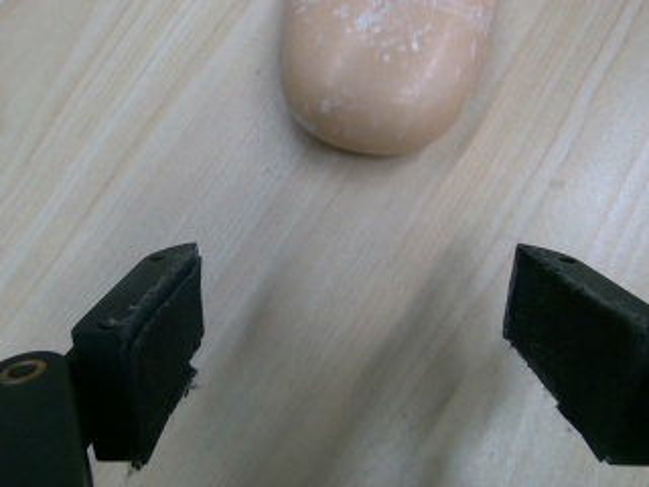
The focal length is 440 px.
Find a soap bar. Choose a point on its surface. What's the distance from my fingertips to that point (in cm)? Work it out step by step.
Where the fingertips would meet: at (354, 273), depth ≈ 11.4 cm
Soap bar: at (380, 55), depth ≈ 10.9 cm
Ahead = object depth − fingertip depth = 10.9 − 11.4 = -0.5 cm
Right of the fingertips ≈ 0.6 cm
Down from the fingertips ≈ -5.4 cm
Distance = √(ahead² + right² + down²) = √((-0.5)² + 0.6² + (-5.4)²) = 5.5 cm
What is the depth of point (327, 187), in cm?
13.1
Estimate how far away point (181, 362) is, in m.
0.083
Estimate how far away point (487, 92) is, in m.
0.134
